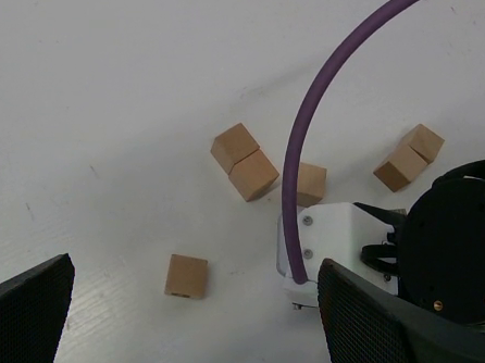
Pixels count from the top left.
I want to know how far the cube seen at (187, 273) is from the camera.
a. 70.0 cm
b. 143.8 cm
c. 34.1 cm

c

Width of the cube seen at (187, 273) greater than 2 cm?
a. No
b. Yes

b

